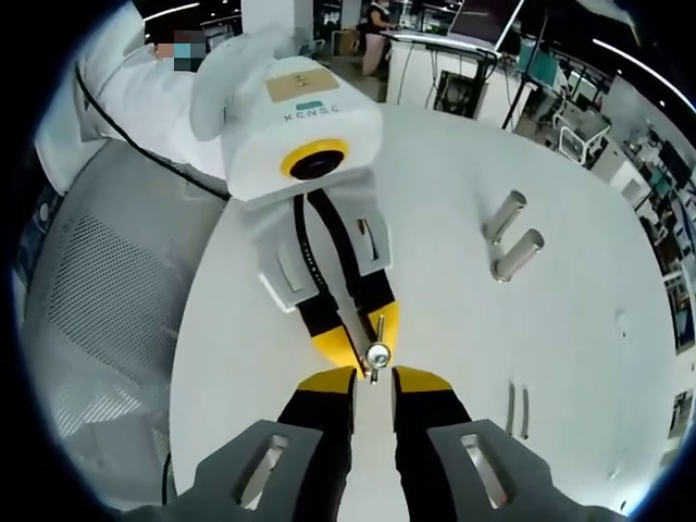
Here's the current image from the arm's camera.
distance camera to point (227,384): 14.6cm
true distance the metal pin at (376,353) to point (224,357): 13.2cm
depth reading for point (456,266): 20.8cm
